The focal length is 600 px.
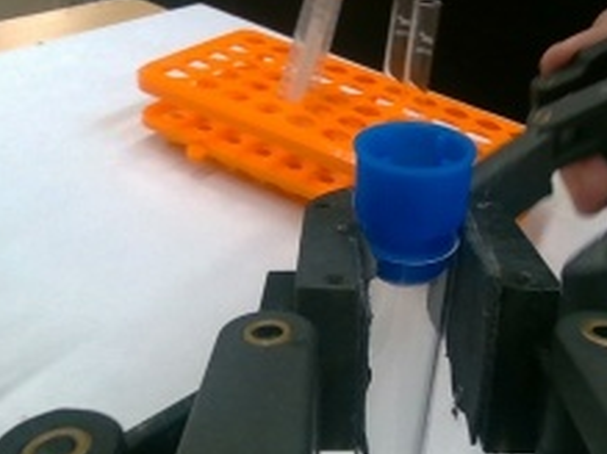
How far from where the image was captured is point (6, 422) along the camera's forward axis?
225 millimetres

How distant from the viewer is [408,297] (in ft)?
0.31

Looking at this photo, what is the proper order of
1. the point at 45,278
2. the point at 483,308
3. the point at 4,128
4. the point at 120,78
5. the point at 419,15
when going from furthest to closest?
the point at 120,78 → the point at 4,128 → the point at 419,15 → the point at 45,278 → the point at 483,308

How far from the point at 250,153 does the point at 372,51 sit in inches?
37.09

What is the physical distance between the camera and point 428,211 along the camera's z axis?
0.09m

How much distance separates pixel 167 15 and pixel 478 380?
1.919ft

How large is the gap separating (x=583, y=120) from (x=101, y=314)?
8.38 inches

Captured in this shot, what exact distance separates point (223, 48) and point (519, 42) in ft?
2.59

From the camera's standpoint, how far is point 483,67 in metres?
1.10

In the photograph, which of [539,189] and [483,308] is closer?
[483,308]

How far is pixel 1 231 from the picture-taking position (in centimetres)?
30.9

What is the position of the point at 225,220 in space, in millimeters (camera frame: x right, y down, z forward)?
(-43, -4, 343)

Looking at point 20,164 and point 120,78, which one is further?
point 120,78

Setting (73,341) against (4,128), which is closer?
(73,341)

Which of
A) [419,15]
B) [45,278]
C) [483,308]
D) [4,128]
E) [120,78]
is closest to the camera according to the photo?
[483,308]

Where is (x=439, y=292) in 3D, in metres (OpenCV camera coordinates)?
(0.022, 0.010, 0.094)

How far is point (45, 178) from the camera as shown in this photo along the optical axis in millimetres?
351

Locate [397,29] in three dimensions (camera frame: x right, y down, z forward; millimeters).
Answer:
(60, -126, 380)

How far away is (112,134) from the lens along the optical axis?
0.40 meters

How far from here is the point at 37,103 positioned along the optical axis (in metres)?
0.42

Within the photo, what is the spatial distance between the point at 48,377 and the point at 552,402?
21.7cm

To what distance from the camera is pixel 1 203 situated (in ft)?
1.07

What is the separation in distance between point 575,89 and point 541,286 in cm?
15.4
